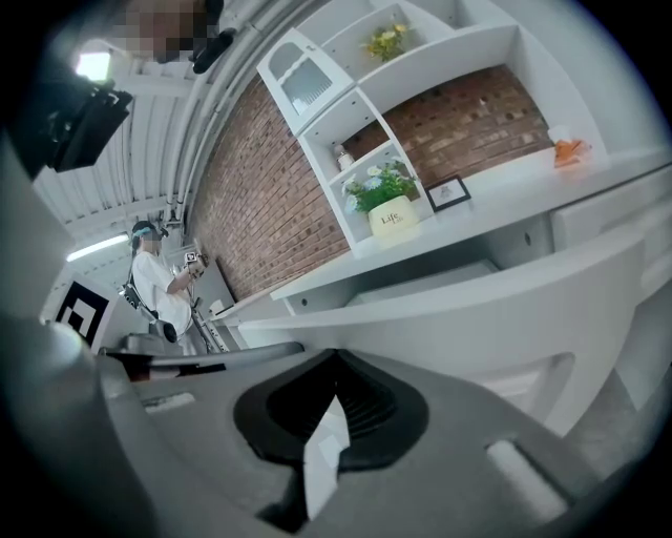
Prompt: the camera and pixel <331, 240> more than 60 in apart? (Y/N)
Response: N.

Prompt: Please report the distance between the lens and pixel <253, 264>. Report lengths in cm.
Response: 147.4 cm from the camera.

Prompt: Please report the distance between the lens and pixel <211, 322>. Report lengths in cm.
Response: Depth: 118.2 cm.

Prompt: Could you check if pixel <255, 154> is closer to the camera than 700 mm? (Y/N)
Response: N.

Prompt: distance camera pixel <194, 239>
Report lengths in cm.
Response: About 226.6 cm from the camera.

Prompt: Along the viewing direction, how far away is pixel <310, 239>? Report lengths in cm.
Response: Roughly 103.4 cm from the viewpoint.

